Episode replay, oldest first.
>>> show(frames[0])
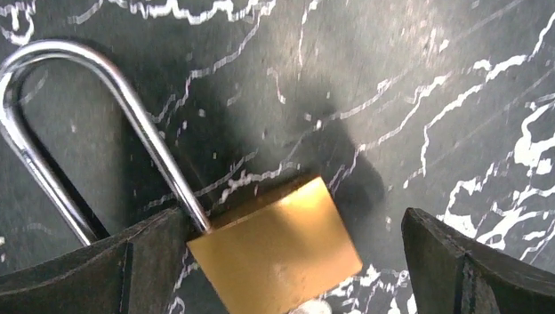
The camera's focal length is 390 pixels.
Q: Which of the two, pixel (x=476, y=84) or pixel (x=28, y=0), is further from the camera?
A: Probably pixel (x=476, y=84).
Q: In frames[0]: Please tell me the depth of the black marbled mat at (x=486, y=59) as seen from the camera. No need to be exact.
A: Roughly 153 mm.
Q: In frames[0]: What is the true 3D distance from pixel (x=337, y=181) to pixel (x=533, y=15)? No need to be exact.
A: 106 mm
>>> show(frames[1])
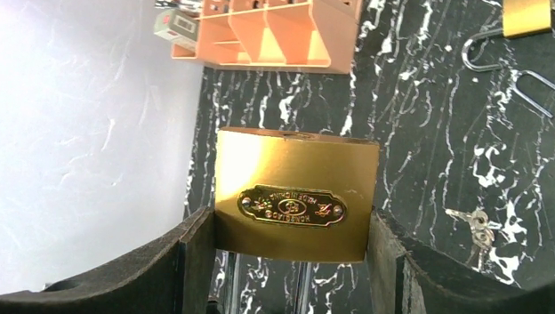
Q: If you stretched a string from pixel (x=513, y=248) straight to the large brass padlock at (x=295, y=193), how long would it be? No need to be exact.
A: I'd say 312 mm.
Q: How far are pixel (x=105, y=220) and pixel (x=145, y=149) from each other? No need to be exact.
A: Close to 153 mm.
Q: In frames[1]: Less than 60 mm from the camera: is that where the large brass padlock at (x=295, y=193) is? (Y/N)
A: N
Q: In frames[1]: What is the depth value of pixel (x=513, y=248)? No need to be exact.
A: About 342 mm from the camera.
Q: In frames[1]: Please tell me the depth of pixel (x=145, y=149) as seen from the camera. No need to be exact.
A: That's 787 mm.
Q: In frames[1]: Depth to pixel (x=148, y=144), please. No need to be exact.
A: It's roughly 789 mm from the lens.
